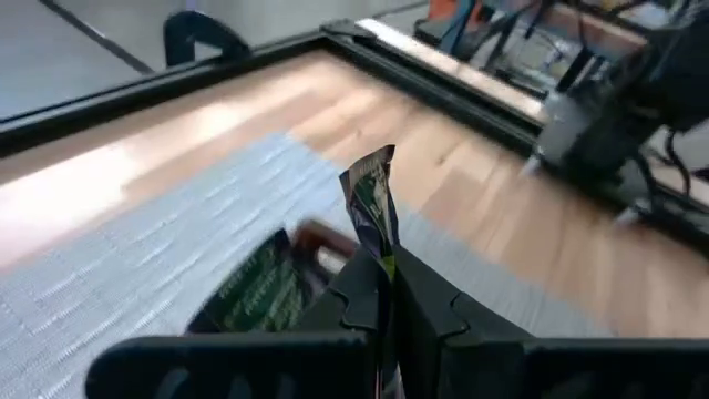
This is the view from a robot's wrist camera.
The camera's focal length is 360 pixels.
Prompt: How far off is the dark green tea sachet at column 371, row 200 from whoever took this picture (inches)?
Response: 3.6

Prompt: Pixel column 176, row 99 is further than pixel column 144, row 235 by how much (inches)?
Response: 4.3

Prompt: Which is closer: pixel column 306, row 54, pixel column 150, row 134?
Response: pixel column 150, row 134

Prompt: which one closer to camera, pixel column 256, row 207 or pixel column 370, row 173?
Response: pixel column 370, row 173

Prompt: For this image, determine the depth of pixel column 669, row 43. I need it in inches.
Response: 11.5

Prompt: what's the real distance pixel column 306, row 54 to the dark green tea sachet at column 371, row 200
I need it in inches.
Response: 17.2

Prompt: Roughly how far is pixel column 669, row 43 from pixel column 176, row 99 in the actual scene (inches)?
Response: 17.1

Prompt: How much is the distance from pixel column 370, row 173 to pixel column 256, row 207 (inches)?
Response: 7.6

